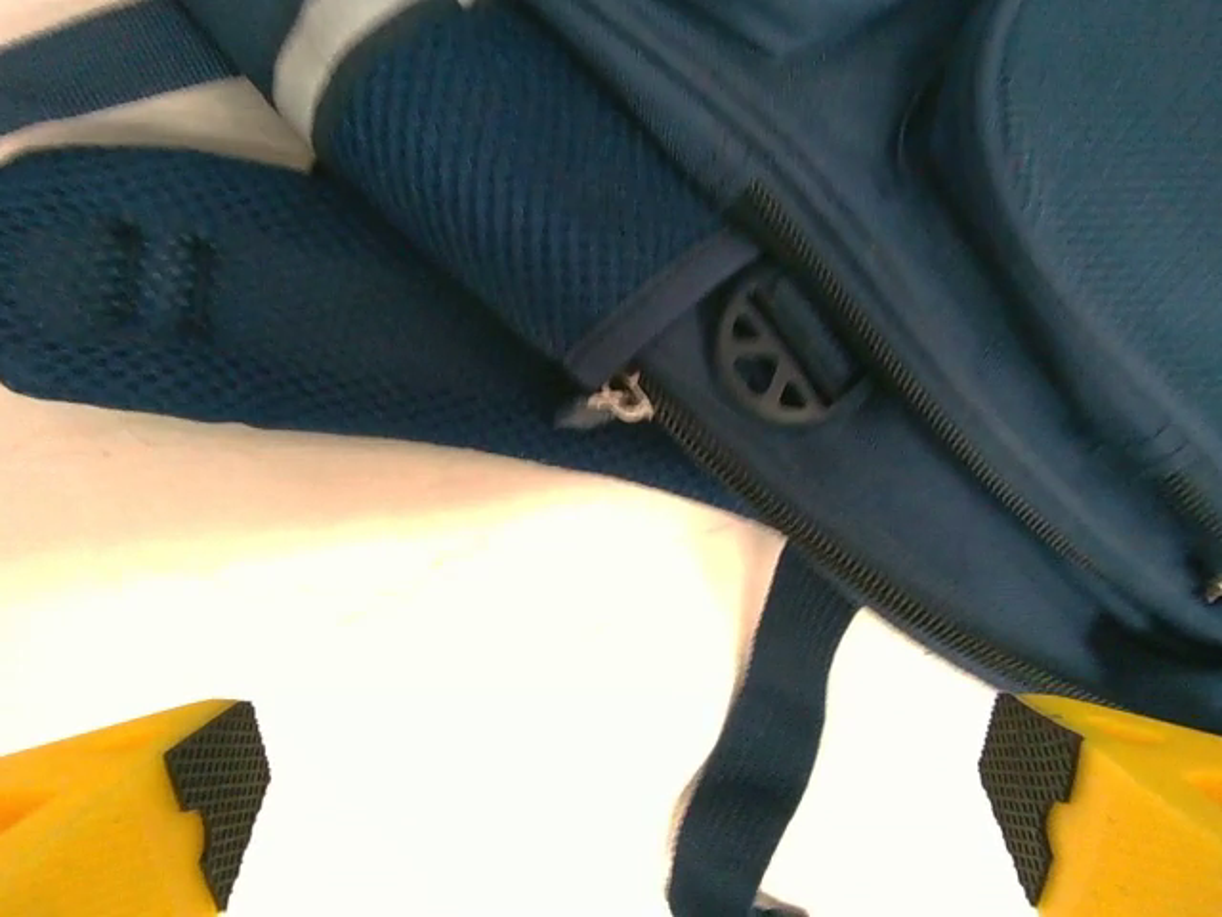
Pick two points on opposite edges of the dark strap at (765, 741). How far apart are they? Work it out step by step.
Physical span: about 2.5 cm
Edge pixels: (724, 726), (813, 760)
Span in pixels = sqrt((813 - 724)^2 + (760 - 726)^2) = 95 px
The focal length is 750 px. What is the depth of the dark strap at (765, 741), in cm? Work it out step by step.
Depth = focal length * physical span / span in pixels = 750 * 2.5 / 95 = 19.7 cm
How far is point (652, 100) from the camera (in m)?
0.126
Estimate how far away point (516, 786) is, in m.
0.179
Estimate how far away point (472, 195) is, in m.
0.129
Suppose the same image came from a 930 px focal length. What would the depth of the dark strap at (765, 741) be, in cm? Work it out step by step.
Depth = focal length * physical span / span in pixels = 930 * 2.5 / 95 = 24.5 cm
